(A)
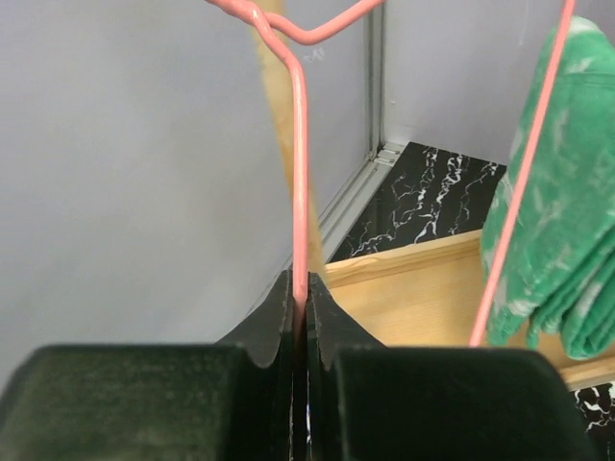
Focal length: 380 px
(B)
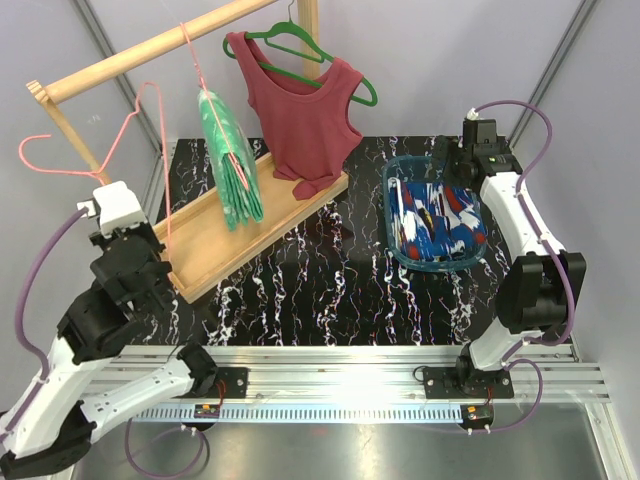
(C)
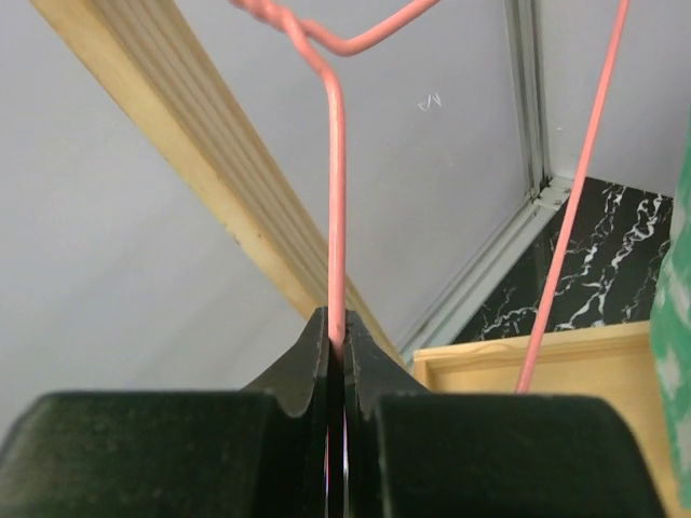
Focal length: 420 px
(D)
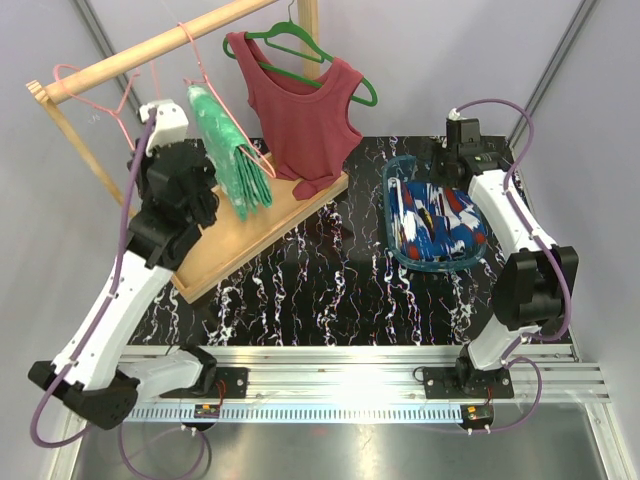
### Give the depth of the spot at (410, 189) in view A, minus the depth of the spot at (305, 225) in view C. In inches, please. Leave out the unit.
19.1

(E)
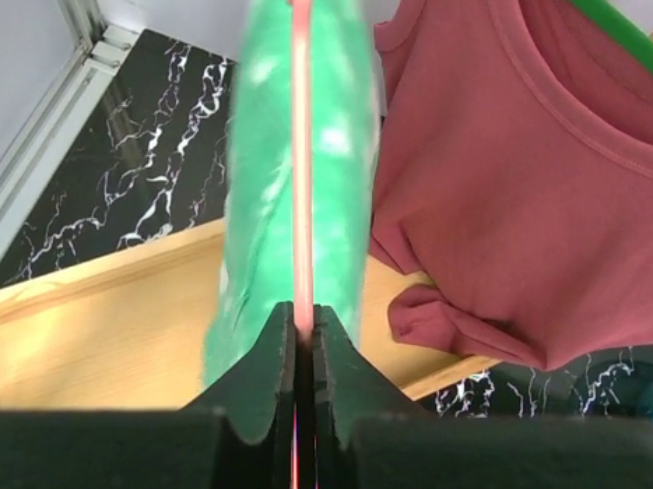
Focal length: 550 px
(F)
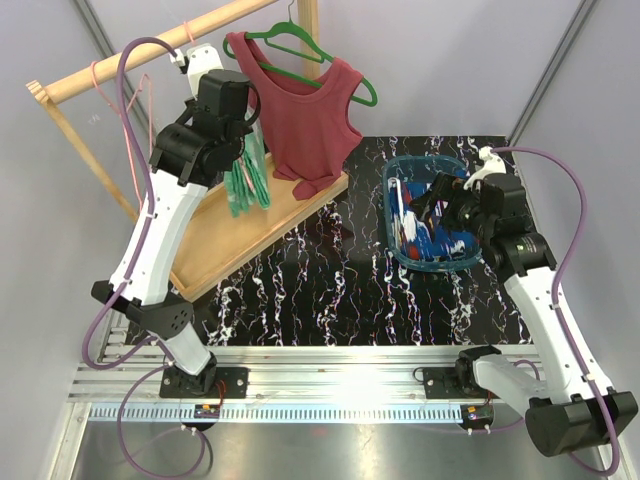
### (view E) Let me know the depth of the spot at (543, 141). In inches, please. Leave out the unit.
13.8

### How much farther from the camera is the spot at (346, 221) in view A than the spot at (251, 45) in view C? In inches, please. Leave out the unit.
14.0

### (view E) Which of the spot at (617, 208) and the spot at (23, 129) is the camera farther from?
spot at (23, 129)

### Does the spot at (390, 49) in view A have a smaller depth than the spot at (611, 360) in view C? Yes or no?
No

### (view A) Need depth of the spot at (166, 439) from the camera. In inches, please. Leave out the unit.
1.1

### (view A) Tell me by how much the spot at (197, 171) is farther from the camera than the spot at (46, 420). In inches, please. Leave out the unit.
15.7

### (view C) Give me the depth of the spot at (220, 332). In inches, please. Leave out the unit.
17.4

